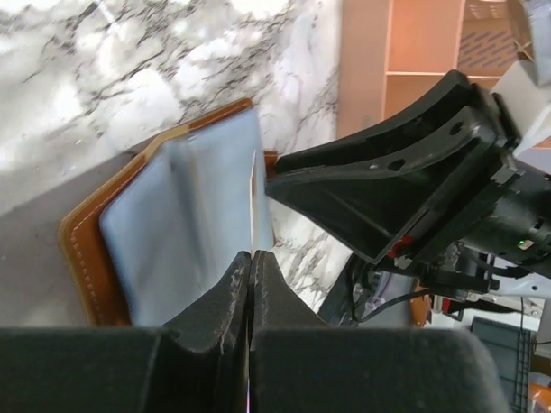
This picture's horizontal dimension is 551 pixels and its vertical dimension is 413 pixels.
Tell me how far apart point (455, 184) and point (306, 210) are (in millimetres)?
85

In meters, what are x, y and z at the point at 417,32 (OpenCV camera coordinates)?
(0.132, -0.162, 0.361)

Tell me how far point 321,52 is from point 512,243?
0.199 meters

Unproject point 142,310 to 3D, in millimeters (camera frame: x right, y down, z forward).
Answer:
(-57, 44, 166)

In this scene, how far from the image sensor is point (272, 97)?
0.859ft

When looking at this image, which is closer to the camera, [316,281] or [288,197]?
[288,197]

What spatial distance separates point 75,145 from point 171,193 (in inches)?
1.81

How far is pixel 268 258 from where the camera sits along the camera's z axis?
0.131 metres

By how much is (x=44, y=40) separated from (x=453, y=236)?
0.205 metres

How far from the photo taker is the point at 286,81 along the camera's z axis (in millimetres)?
273

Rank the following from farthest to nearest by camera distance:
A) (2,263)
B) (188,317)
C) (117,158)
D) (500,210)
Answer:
(500,210) > (117,158) > (2,263) > (188,317)

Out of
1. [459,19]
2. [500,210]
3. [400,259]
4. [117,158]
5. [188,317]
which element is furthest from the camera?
[459,19]

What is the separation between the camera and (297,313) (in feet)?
0.282

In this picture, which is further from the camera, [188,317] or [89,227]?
[89,227]

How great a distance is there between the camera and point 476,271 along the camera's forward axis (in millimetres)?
441

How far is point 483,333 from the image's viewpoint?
2.495 meters

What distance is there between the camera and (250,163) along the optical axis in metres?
0.232

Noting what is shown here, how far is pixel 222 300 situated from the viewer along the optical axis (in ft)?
0.308

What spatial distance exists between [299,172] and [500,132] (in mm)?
103

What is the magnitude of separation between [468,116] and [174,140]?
0.446 feet

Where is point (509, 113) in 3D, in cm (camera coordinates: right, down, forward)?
(11.9, -4.7, 19.7)

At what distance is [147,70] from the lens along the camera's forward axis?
0.555ft

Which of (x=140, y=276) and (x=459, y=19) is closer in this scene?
(x=140, y=276)
